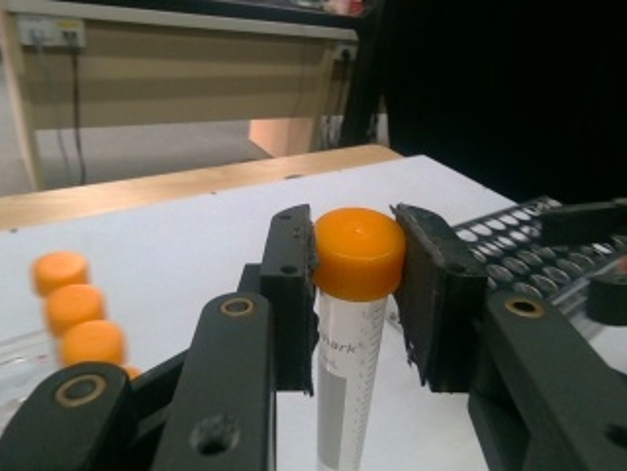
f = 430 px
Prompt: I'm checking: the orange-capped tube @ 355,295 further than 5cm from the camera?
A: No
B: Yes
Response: B

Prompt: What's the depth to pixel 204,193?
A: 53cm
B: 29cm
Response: A

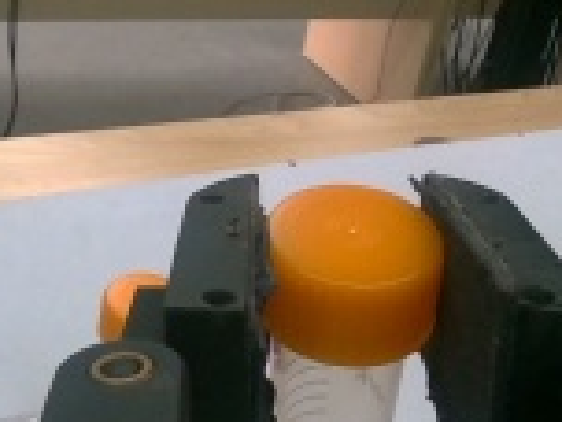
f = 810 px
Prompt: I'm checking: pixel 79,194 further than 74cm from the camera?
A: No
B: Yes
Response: A

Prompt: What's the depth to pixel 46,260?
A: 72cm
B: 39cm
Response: B

